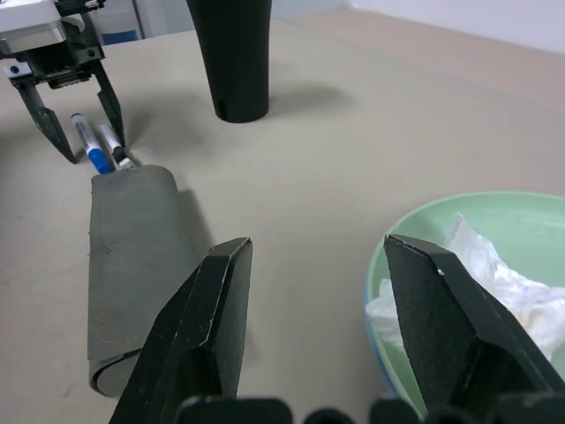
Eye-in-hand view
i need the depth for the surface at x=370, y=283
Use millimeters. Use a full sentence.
In this image, the depth of the surface at x=370, y=283 is roughly 161 millimeters.
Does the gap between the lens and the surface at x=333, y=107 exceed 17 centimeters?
yes
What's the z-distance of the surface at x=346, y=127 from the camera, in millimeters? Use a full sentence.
The surface at x=346, y=127 appears at a camera distance of 345 millimeters.
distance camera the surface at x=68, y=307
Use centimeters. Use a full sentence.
The surface at x=68, y=307 sits 19.7 centimeters from the camera.
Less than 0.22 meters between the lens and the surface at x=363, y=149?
no
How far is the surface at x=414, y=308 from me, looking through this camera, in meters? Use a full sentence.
The range from the camera to the surface at x=414, y=308 is 0.082 meters.
